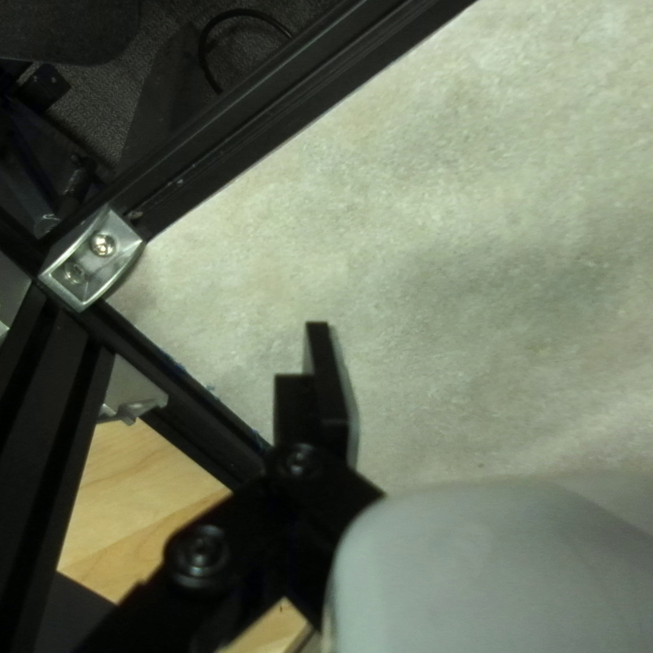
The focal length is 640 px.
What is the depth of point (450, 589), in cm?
6.9
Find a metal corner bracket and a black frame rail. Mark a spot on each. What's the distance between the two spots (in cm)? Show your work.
Metal corner bracket: pixel (92, 257), depth ≈ 22.6 cm
Black frame rail: pixel (273, 110), depth ≈ 20.4 cm
Difference across the image ≈ 7.7 cm
Depth difference = 22.6 - 20.4 = 2.2 cm
Distance = √(difference across the image² + depth difference²) = √(7.7² + 2.2²) = 8.0 cm
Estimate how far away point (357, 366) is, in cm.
26.9
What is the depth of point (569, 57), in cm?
19.4
